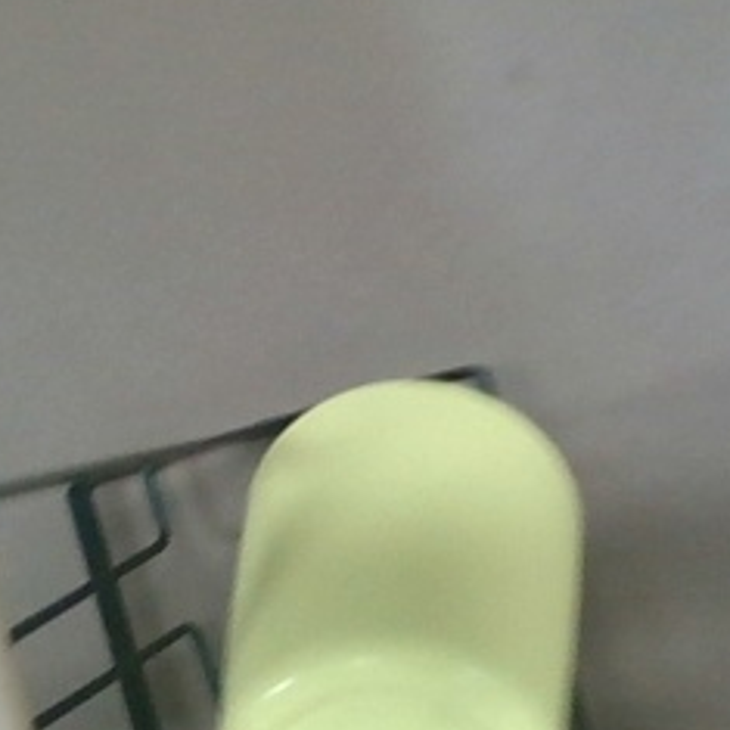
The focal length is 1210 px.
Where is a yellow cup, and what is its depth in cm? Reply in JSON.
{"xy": [402, 632], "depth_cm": 19.5}
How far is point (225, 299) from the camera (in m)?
0.358
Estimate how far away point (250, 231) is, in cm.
35.6
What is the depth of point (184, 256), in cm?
36.0
